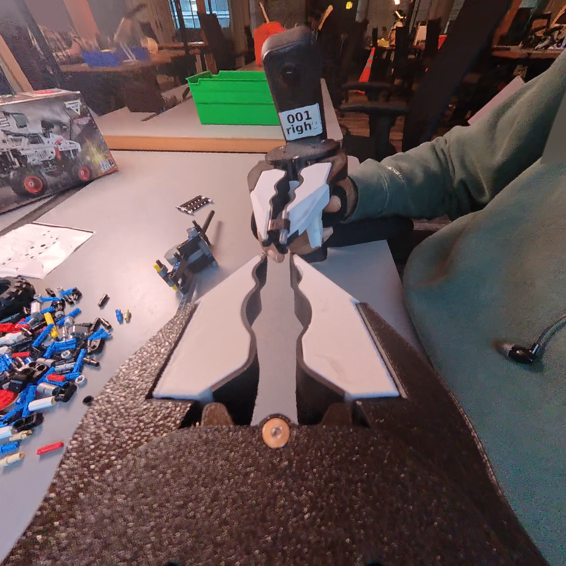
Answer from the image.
What's the z-distance of the spot at pixel (362, 419) from the camera (centimeters)? Reply in plain English.

It's roughly 6.1 centimeters from the lens.

Which is closer to the camera if you compare the spot at pixel (430, 51) and the spot at pixel (264, 260)? Reply in plain English.

Closer: the spot at pixel (264, 260)

how much further back is the spot at pixel (510, 52) compared to the spot at pixel (481, 191)
(Unit: centimeters) Reply in plain English.

Looks like 176.2 centimeters.

I'd like the distance from the camera to the spot at pixel (416, 16). (Unit: centimeters) Reply in plain English.

It's roughly 427.5 centimeters from the lens.

